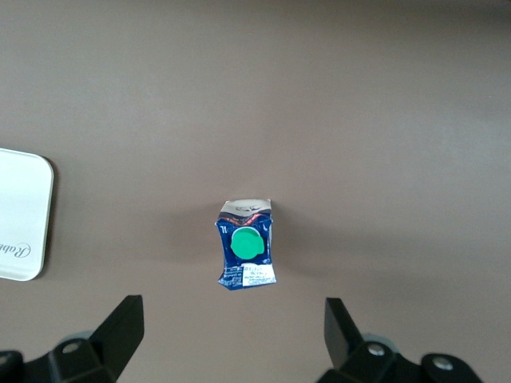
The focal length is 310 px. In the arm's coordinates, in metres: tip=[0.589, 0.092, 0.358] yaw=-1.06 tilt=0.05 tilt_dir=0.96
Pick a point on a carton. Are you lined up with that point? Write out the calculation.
Carton: at (247, 246)
Spot straight below the gripper: (249, 238)
Gap right in the image ≈ -0.003 m
Gap up in the image ≈ -0.009 m
Image right, in the arm's axes = (cos(yaw), sin(yaw)) = (cos(-1.06), sin(-1.06)) = (0.489, -0.872)
Image up, in the arm's axes = (-sin(yaw), cos(yaw)) = (0.872, 0.489)
Move = gap right × image right + gap up × image up = -0.003 × (0.489, -0.872) + (-0.009) × (0.872, 0.489) = (-0.009, -0.002) m
Target = tip + move = (0.589, 0.092) + (-0.009, -0.002) = (0.580, 0.090) m
Distance to move = √((-0.009)² + (-0.002)²) = 0.009 m
Lined up (within 0.02 m)? 0.009 < 0.02, so yes
